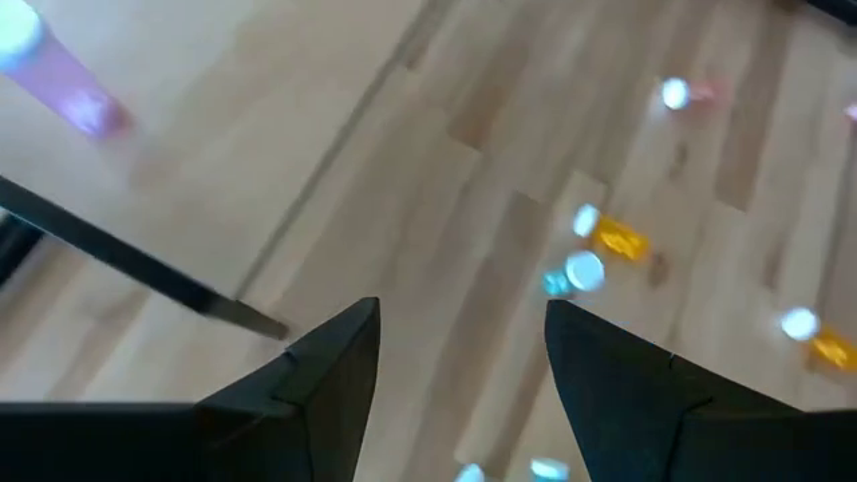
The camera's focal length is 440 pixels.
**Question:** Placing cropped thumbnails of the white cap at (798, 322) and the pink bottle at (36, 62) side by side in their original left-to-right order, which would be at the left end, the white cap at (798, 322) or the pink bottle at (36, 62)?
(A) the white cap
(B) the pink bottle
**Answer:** B

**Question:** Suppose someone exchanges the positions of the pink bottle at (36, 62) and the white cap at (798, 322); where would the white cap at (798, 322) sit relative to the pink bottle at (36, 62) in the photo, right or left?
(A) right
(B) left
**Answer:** B

